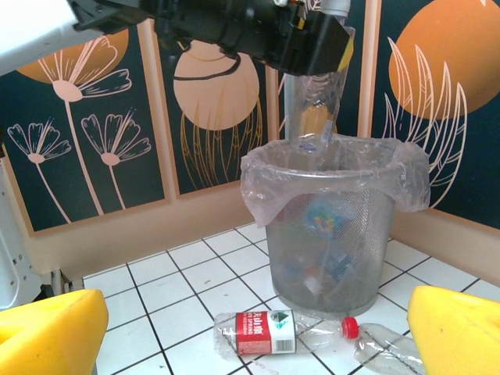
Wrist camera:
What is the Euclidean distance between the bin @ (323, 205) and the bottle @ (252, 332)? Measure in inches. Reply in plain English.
From the bin @ (323, 205) to the bottle @ (252, 332) it is 8.6 inches.

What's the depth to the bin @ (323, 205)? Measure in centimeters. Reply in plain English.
The bin @ (323, 205) lies at roughly 45.7 centimeters from the camera.

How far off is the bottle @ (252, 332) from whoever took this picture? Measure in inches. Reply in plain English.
The range from the camera to the bottle @ (252, 332) is 18.1 inches.

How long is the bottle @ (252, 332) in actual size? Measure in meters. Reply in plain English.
The longest visible dimension of the bottle @ (252, 332) is 0.223 meters.

